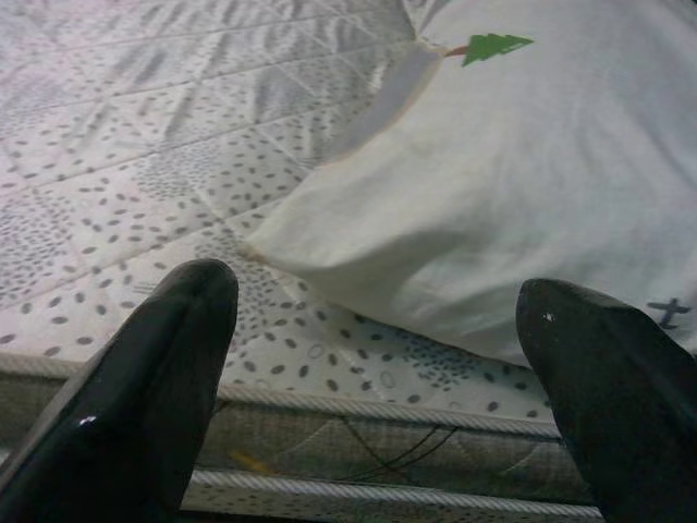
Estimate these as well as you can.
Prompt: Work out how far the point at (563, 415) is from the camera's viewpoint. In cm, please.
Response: Looks like 8.3 cm.

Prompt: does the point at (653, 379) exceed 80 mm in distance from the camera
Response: No

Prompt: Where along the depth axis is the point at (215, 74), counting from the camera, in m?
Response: Somewhere near 0.480 m.

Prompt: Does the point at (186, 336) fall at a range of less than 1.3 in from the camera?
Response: No

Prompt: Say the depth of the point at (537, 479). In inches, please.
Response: The point at (537, 479) sits about 11.3 in away.

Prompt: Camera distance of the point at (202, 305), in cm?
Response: 7.9 cm or so.

